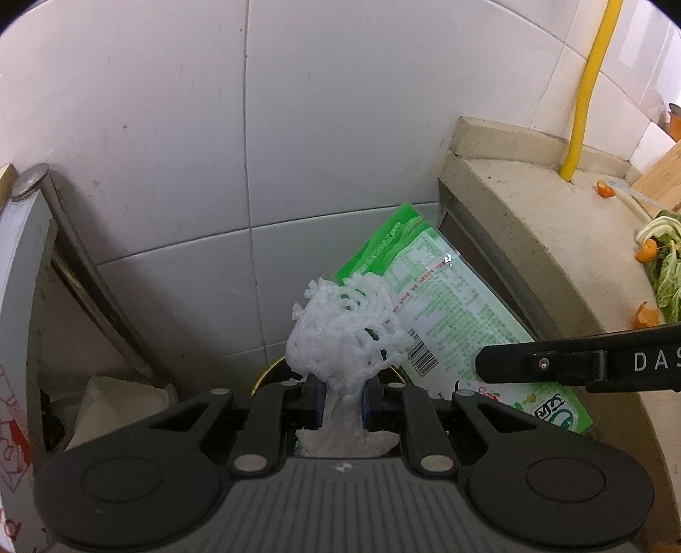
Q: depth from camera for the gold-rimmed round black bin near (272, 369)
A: About 40.1 centimetres from the camera.
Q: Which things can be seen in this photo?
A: In view are a black gripper, white netting, a green printed packet, a bin, a yellow hose, a countertop with vegetable scraps and a tiled wall.
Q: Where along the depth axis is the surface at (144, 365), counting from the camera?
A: 34.3 centimetres or so.
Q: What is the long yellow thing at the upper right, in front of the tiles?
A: It looks like a yellow hose or pipe.
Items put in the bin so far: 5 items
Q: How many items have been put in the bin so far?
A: So far, 5 items have been put in the bin.
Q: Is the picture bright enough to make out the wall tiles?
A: Yes, the lighting is good enough to see the tiles and the lines between them clearly.
